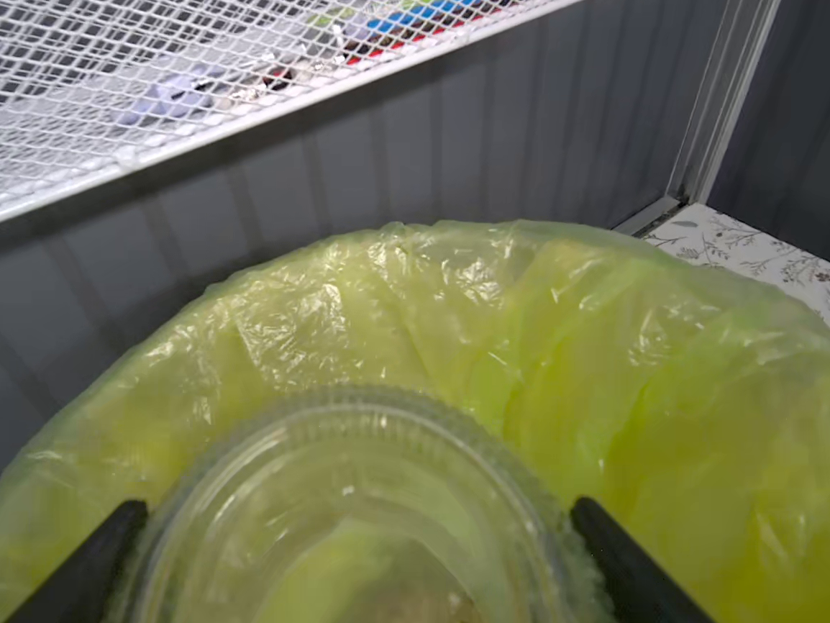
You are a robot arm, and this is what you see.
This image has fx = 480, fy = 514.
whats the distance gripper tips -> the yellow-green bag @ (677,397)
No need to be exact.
Straight-line range from the fingertips to the yellow-green bag @ (677,397): 12 centimetres.
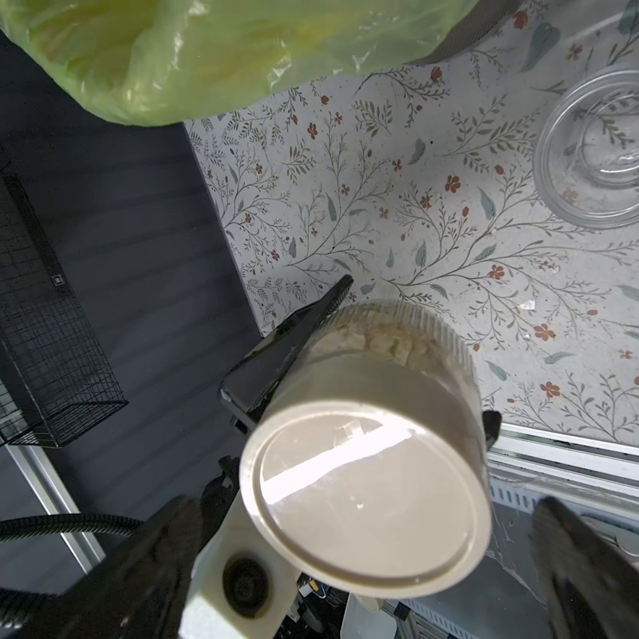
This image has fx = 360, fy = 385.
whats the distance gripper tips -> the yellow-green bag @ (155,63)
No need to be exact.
Straight-line range from the fingertips to the yellow-green bag @ (155,63): 15 centimetres.
